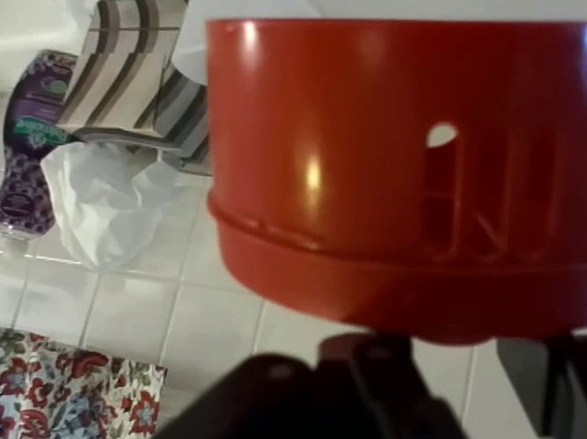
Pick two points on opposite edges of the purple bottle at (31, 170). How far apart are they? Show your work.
Actual size: about 24.8 cm
Opposite edges: (19, 255), (49, 50)
Apparent size = sqrt((49 - 19)^2 + (255 - 50)^2) = 207 px
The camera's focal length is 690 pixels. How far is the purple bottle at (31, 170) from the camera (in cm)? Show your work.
Distance from the camera = focal length * actual size / apparent size = 690 * 24.8 / 207 = 82.7 cm
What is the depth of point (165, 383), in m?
0.758
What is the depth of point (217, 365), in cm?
74.0
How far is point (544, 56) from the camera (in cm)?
11.4
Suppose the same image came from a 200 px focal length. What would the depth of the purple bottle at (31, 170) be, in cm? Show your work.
Distance from the camera = focal length * actual size / apparent size = 200 * 24.8 / 207 = 24.0 cm
